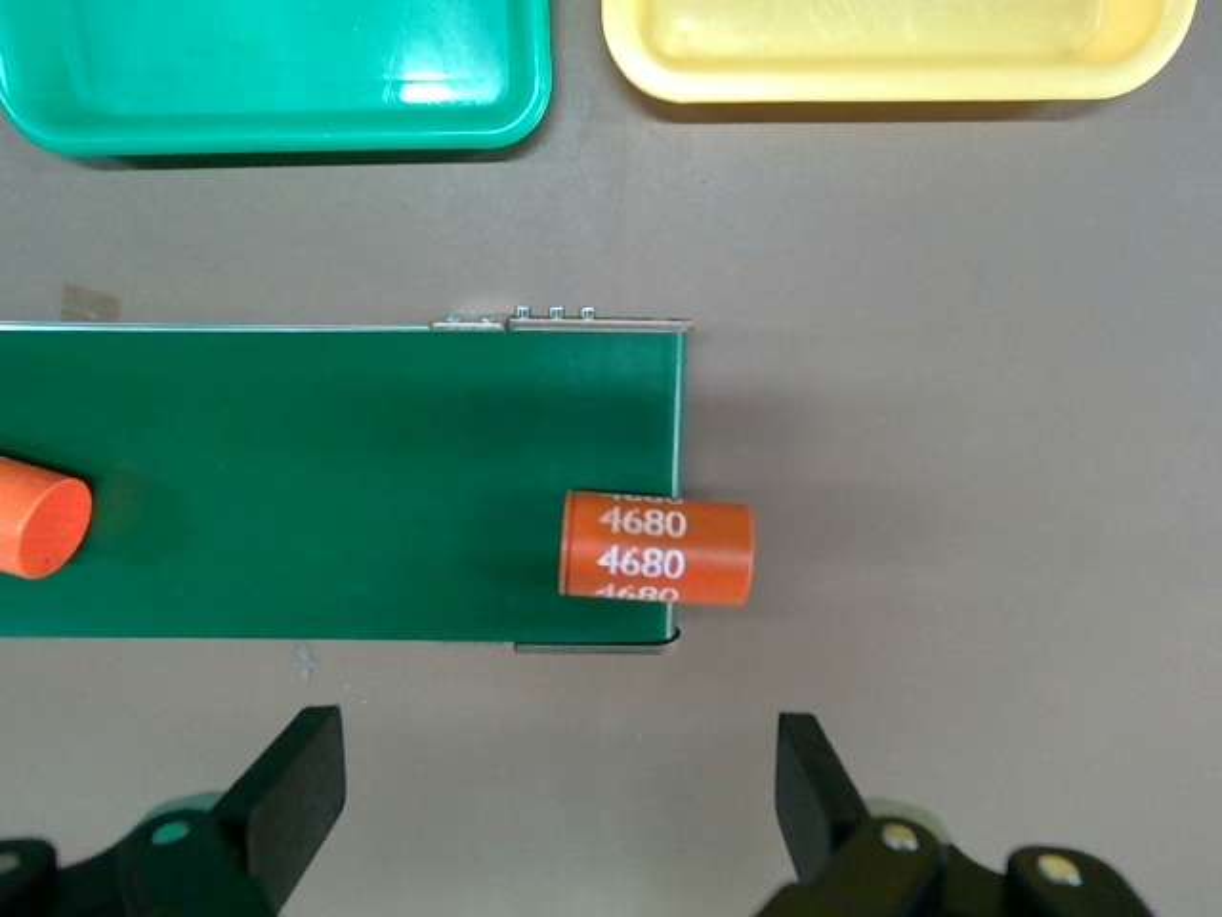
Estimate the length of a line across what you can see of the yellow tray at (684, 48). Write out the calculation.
True size ≈ 25.5 cm
Opposite edges: (611, 51), (1175, 51)
Apparent size = 1175 − 611 = 564 px
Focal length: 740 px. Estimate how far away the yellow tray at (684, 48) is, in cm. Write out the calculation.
Depth = focal length × true size / apparent size = 740 × 25.5 / 564 = 33.5 cm
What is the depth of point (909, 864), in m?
0.10
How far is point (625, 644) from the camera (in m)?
0.36
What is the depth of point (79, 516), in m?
0.33
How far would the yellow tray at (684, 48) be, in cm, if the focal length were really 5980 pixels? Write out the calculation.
Depth = focal length × true size / apparent size = 5980 × 25.5 / 564 = 270.4 cm
